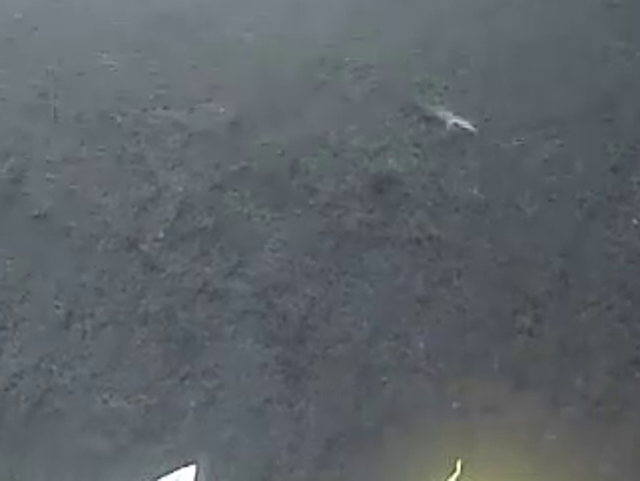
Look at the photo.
1. Tell me the distance between the camera and point [306, 190]. Measure in inches.
Roughly 10.5 inches.
2. Which is more close to camera, point [629, 414] or point [485, 14]?
Pretty sure it's point [629, 414].
3. What is the distance between the camera and point [329, 82] in inches?
11.6 inches, roughly.
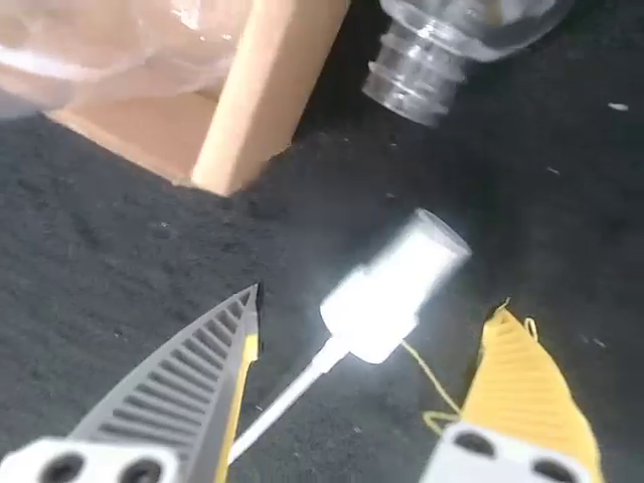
4. Tell me the distance between the camera and point [456, 143]. Measure in inches.
Roughly 5.4 inches.
5. Which is more close to camera, point [120, 225] or point [593, 419]?
Pretty sure it's point [593, 419].
6. What is the distance between the camera and point [509, 289] in inches?
5.7 inches, roughly.
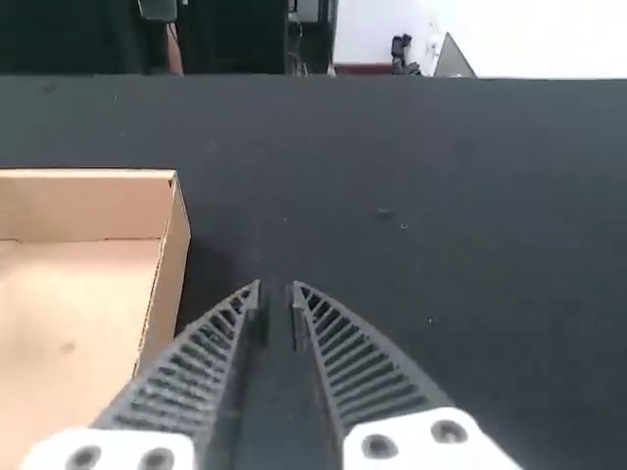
7. Tell me the distance between the camera and point [596, 198]. Measure in inches.
Roughly 12.1 inches.
8. Which is more close to camera, point [118, 381] or point [590, 111]?
Pretty sure it's point [118, 381].
9. What is the distance between the camera and point [435, 352] in inches?
9.1 inches, roughly.
